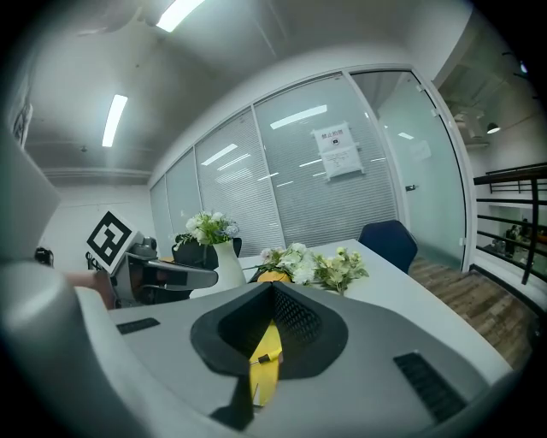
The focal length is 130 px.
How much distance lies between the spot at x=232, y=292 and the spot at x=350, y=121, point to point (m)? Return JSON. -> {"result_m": 1.464}
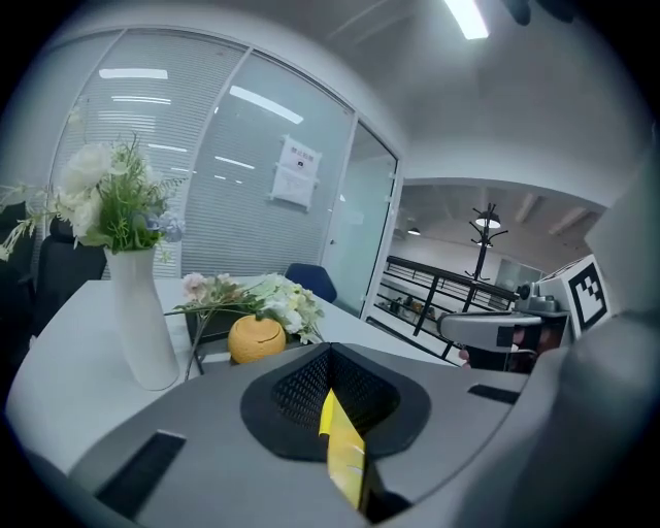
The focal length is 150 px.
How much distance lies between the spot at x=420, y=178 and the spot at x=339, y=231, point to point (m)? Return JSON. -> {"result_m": 1.400}
